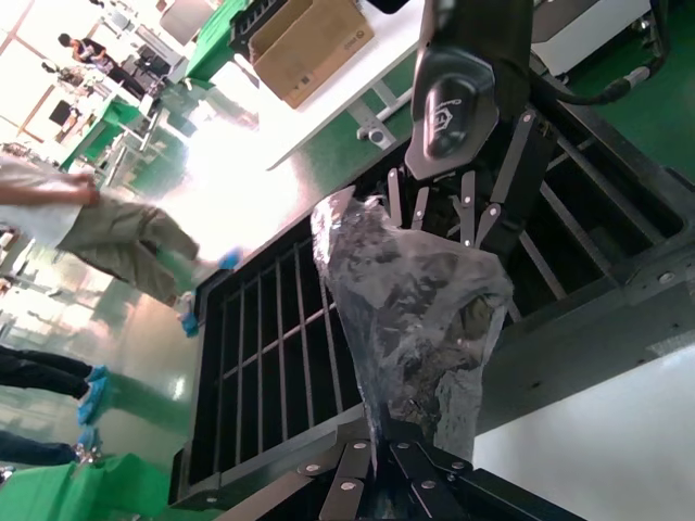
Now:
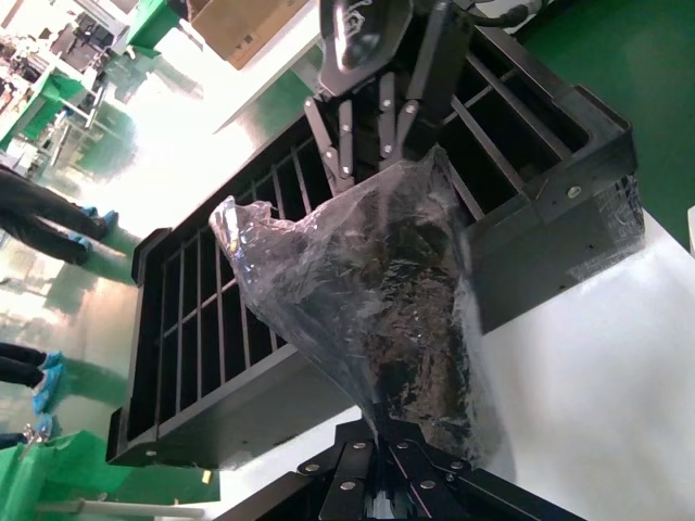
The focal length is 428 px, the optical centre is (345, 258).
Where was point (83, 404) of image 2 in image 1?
[123, 418]
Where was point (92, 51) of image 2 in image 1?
[150, 79]
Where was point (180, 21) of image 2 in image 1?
[235, 55]
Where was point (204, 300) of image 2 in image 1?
[265, 345]
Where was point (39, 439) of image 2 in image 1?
[90, 459]
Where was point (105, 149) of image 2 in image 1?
[157, 171]
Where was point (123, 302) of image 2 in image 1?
[166, 320]
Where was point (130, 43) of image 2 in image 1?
[188, 76]
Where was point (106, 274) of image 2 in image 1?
[151, 291]
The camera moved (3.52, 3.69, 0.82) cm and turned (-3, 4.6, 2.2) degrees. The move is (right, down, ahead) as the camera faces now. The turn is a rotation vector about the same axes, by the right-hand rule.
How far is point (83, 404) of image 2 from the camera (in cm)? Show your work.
In image 1: (123, 418)
Lens distortion: small
With the camera's turn undone = (123, 418) rotated by (3, -4.6, -2.2) degrees = (88, 409)
Parallax in x = 88 - 83 = 5 px, too small to triangulate
Depth by eye ≈ 237.9 cm
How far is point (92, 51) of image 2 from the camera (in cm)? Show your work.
In image 1: (150, 79)
Lens distortion: small
With the camera's turn undone = (150, 79) rotated by (3, -4.6, -2.2) degrees = (94, 53)
Parallax in x = 94 - 92 = 2 px, too small to triangulate
Depth by eye ≈ 613.7 cm
